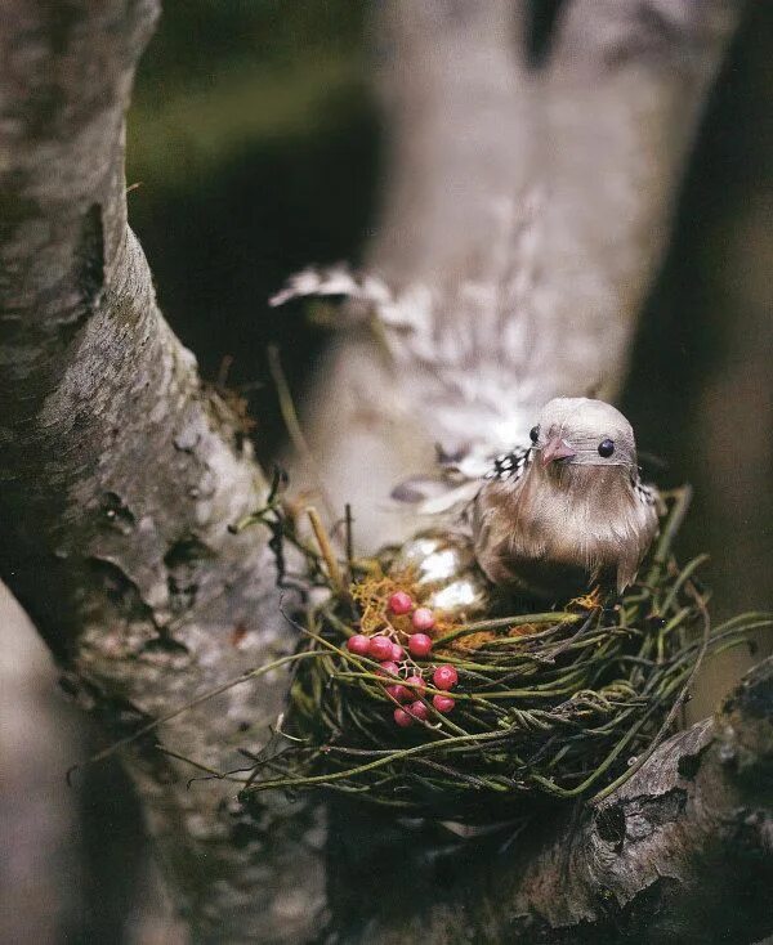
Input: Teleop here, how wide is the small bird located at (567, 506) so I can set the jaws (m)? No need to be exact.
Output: It's about 0.04 meters across.
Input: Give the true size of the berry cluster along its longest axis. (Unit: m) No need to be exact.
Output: Approximately 0.03 meters.
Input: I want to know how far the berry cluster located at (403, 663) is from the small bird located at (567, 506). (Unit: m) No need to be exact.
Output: Roughly 0.05 meters in a straight line.
